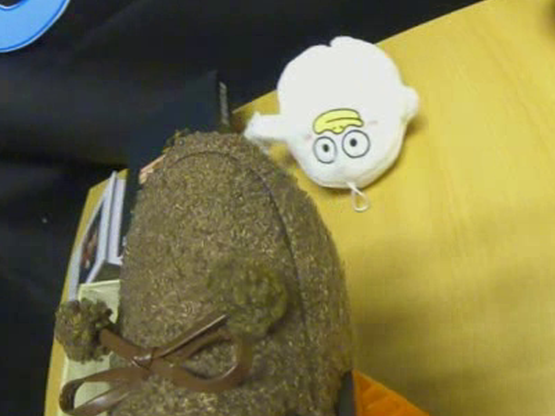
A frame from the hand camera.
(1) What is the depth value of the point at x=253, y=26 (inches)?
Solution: 27.8 in
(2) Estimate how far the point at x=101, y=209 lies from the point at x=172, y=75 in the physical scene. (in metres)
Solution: 0.319 m
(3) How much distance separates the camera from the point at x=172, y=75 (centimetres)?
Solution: 78.0 cm
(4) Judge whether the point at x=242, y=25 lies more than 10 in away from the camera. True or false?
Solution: true
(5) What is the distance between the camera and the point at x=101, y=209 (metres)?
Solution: 0.635 m
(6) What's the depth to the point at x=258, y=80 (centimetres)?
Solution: 79.9 cm
